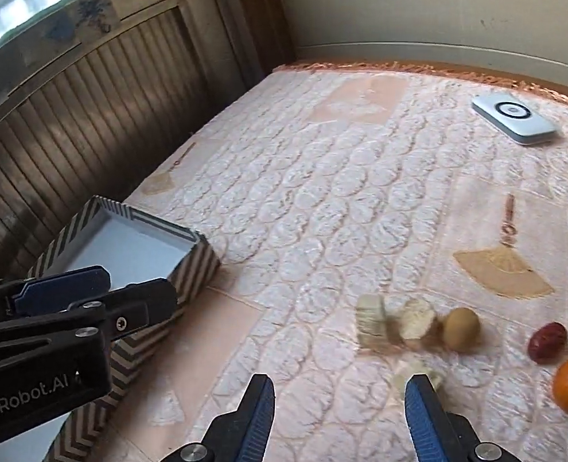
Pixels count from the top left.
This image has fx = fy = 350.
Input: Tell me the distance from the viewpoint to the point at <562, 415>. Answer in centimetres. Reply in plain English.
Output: The camera sees the point at <562, 415> at a depth of 12.9 centimetres.
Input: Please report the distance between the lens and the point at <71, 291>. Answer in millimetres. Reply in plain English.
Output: The point at <71, 291> is at a depth of 160 millimetres.
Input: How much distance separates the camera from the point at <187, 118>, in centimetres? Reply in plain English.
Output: Looking through the camera, the point at <187, 118> is about 63.5 centimetres away.
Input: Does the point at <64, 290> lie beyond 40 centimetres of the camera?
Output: No
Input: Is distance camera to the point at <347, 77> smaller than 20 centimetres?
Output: No
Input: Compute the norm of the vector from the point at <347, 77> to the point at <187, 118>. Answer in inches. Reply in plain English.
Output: The 3D distance between the point at <347, 77> and the point at <187, 118> comes to 12.0 inches.
